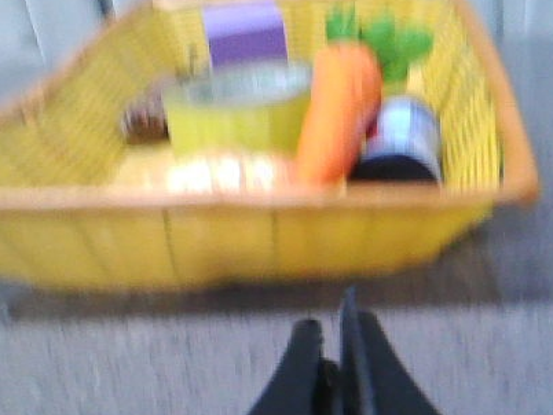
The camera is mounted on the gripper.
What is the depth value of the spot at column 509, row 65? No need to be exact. 636 mm
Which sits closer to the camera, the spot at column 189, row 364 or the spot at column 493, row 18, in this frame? the spot at column 189, row 364
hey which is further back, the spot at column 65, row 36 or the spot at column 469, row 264 the spot at column 65, row 36
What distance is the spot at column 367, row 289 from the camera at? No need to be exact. 320 mm
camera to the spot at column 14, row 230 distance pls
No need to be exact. 301 mm
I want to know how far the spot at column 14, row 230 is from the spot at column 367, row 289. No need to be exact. 159 mm
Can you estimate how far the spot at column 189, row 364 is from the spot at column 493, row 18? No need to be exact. 594 mm
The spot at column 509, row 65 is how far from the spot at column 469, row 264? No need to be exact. 373 mm
